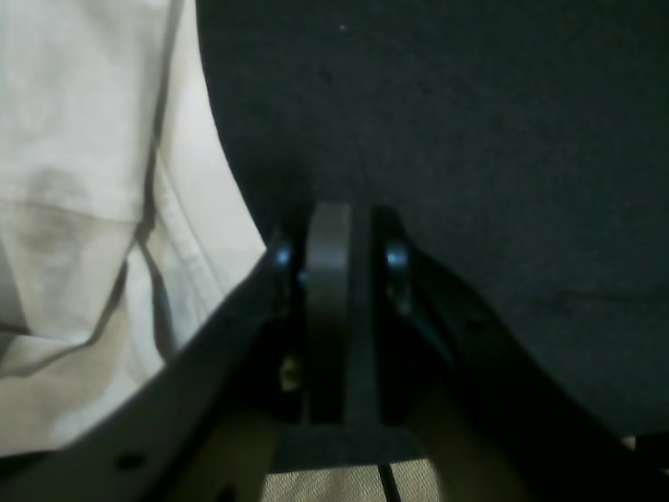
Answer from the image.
Prompt: Would the spot at (368,391) be more than 10 centimeters from the camera in this shot? Return a boolean.
Response: true

Prompt: From the spot at (368,391), how far is the spot at (533,78), in cm? Digits only.
Response: 11.5

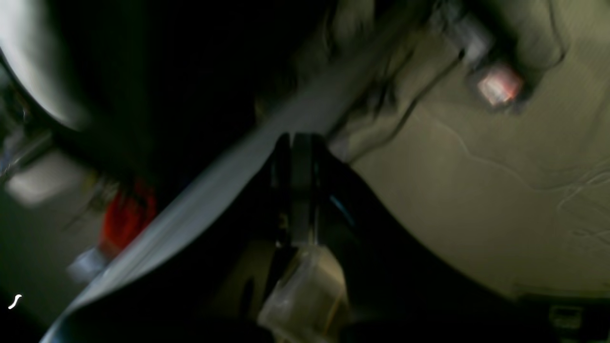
Prompt: Would the spot at (19,276) be more than 100 centimeters from the camera in this shot? Return a boolean.
Response: true

Prompt: From the spot at (34,223), how far is the spot at (24,240), in cm? Digits only.
Response: 18.9

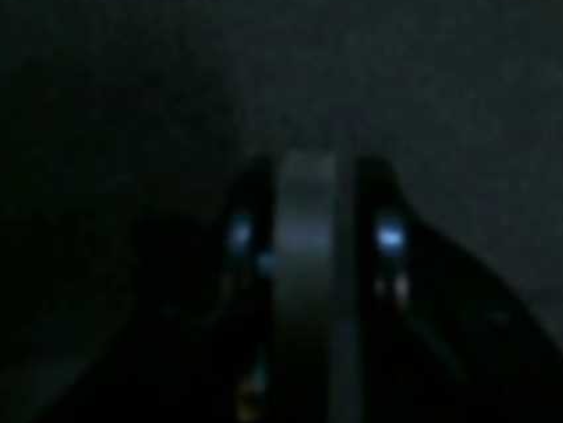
Prompt: Would the spot at (133,131) be more than 6 centimeters from the camera in this shot? Return a boolean.
Response: true

Prompt: From the spot at (539,138), how far is the spot at (100,122), in cm? Digits only.
Response: 9.2

